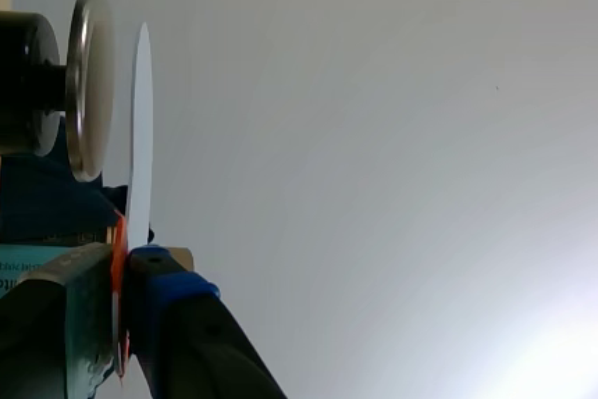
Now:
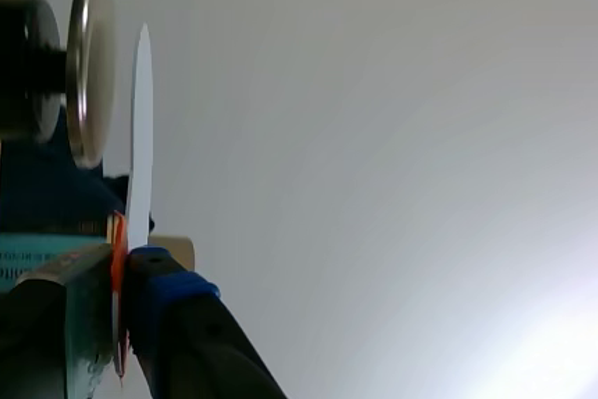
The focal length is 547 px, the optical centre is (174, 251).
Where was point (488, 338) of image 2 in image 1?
[488, 346]
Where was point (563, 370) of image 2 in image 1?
[564, 378]
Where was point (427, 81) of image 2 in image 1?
[423, 91]
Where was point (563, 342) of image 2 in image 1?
[563, 350]
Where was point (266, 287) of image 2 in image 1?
[265, 296]
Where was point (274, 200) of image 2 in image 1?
[273, 210]
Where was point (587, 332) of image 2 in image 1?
[587, 340]
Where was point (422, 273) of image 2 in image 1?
[421, 281]
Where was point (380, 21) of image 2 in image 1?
[375, 33]
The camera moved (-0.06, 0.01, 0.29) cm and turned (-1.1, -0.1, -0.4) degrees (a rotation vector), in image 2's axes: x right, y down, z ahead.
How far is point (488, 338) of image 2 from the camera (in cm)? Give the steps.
Match in image 1: (488, 346)
Lens distortion: small
With the camera's turn undone = (488, 346) rotated by (1.1, 0.1, 0.4) degrees = (488, 337)
Disparity in y = 337 − 338 = -1 px, too small to triangulate
Depth by eye ≈ 133.0 cm
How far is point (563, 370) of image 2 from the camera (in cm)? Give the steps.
Match in image 1: (564, 378)
Lens distortion: too large to triangulate
Depth by eye ≈ 138.4 cm
